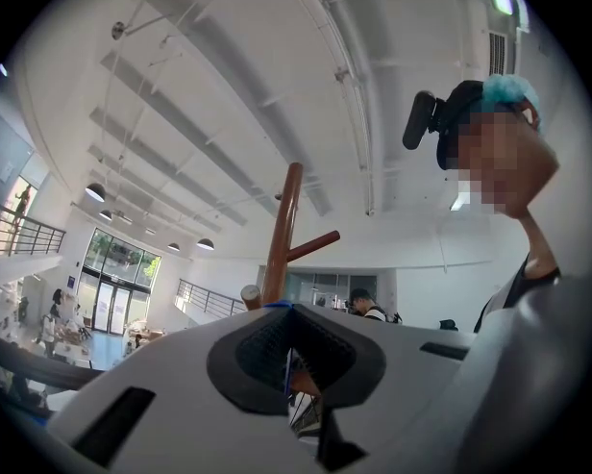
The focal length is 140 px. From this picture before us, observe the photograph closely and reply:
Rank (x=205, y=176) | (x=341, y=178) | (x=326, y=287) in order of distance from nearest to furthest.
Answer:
(x=341, y=178), (x=205, y=176), (x=326, y=287)

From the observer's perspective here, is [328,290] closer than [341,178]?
No

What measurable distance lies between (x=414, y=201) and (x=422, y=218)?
50.4 cm

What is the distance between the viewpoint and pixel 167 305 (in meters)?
4.503

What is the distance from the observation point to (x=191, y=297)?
4900mm

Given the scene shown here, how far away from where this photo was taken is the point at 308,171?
278.8cm

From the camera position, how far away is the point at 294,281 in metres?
5.496

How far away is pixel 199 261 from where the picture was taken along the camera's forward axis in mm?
5588

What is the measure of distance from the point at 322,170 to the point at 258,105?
1.634 meters

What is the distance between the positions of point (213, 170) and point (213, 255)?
3.418m

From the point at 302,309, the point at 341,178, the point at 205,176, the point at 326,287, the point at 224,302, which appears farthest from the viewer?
the point at 326,287

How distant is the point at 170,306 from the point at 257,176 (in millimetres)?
6332

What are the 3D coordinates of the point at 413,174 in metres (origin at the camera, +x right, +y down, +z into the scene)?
(2.197, -1.146, 2.161)

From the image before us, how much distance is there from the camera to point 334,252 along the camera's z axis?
3.485 meters

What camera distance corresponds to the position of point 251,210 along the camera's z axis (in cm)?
431.6

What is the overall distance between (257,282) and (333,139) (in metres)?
4.067

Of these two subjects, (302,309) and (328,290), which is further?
(328,290)

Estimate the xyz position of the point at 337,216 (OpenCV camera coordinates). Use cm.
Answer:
(113.1, -54.4, 383.2)

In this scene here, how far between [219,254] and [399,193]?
19.107ft

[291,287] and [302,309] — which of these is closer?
[302,309]

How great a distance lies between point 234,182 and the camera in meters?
3.260

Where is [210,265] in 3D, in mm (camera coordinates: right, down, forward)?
(-3326, 1150, 5155)

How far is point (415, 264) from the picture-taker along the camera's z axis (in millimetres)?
2601
